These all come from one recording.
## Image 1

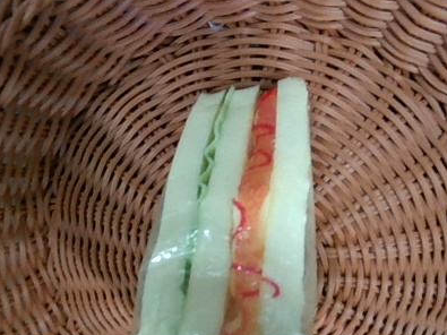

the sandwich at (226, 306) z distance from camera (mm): 124
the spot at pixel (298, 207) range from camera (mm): 141
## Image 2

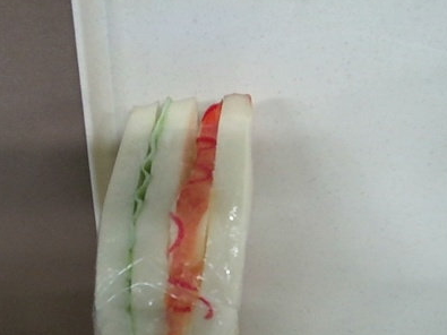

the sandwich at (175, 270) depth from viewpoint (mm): 126
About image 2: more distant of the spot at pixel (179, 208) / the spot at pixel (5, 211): spot at pixel (5, 211)
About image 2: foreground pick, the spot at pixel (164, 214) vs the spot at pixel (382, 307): spot at pixel (164, 214)
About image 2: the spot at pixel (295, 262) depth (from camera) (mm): 205
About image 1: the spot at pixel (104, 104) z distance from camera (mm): 210
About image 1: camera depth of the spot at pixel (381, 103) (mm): 188
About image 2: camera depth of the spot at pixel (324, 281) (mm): 205
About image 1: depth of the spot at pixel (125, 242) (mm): 218
